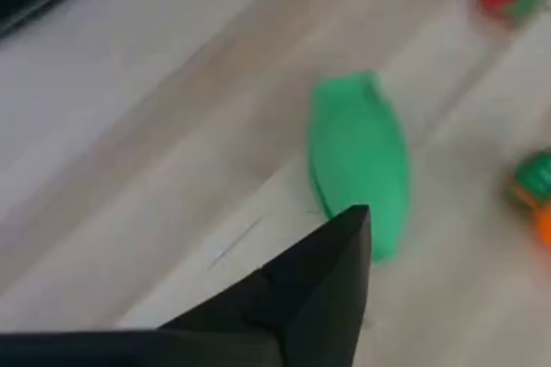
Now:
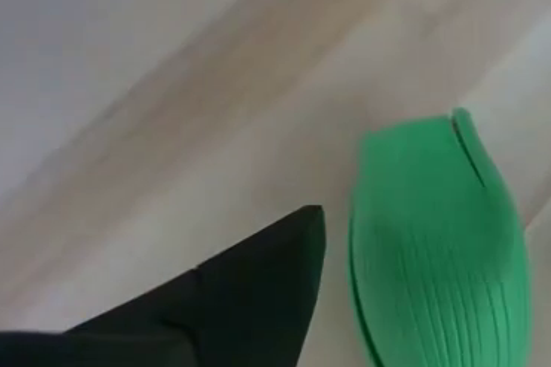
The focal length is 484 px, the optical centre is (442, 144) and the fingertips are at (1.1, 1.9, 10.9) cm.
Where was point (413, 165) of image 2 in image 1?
[340, 100]
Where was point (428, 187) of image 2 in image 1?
[347, 111]
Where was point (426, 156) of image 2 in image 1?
[348, 95]
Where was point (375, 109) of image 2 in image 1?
[325, 75]
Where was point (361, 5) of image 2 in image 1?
[318, 11]
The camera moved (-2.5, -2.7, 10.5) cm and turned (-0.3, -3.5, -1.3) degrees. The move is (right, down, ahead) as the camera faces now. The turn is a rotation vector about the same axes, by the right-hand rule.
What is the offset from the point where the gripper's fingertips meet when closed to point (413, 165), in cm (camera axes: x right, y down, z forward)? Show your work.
Match in image 1: (340, 100)
Lens distortion: small
Without the rotation = (340, 100) rotated by (0.3, 3.5, 1.3) degrees = (372, 96)
Shift in y = 96 - 165 = -69 px
Pixels from centre = 96 - 144 = -48 px
Depth = (focal length * move down - pixels from centre * move ahead) / shift = (484 * (-2.7) - (-48) * 10.5) / (-69) = (-1306.8 - (-504)) / (-69) = -802.8 / (-69) = 11.6 cm
Right of the camera = (x - centre x) * depth / focal length = (413 - 442) * 11.6 / 484 = -0.7 cm
Down from the camera = (y - centre y) * depth / focal length = (165 - 144) * 11.6 / 484 = 0.5 cm
Offset = (right, down, depth) - fingertips = (-0.7, 0.5, 11.6) - (1.1, 1.9, 10.9) = (-1.8, -1.4, 0.7) cm
Between the fingers? maybe
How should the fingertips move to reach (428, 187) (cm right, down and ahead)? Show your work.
Match in image 1: (347, 111)
Lens distortion: small
Without the rotation = (347, 111) rotated by (0.3, 3.5, 1.3) degrees = (378, 107)
Shift in y = 107 - 187 = -80 px
Pixels from centre = 107 - 144 = -37 px
Depth = (focal length * move down - pixels from centre * move ahead) / shift = (484 * (-2.7) - (-37) * 10.5) / (-80) = (-1306.8 - (-388.5)) / (-80) = -918.3 / (-80) = 11.5 cm
Right of the camera = (x - centre x) * depth / focal length = (428 - 442) * 11.5 / 484 = -0.3 cm
Down from the camera = (y - centre y) * depth / focal length = (187 - 144) * 11.5 / 484 = 1.0 cm
Offset = (right, down, depth) - fingertips = (-0.3, 1.0, 11.5) - (1.1, 1.9, 10.9) = (-1.4, -0.9, 0.6) cm
Between the fingers? maybe
